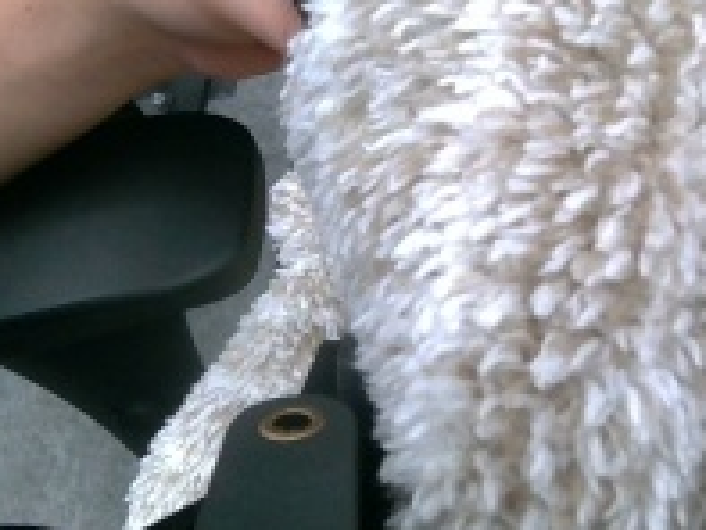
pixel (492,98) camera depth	0.072m
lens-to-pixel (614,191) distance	0.068m
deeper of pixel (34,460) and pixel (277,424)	pixel (34,460)
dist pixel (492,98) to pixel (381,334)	0.024m
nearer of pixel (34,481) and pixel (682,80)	pixel (682,80)
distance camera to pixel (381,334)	0.074m
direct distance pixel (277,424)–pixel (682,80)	0.051m
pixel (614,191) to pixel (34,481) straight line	1.270m
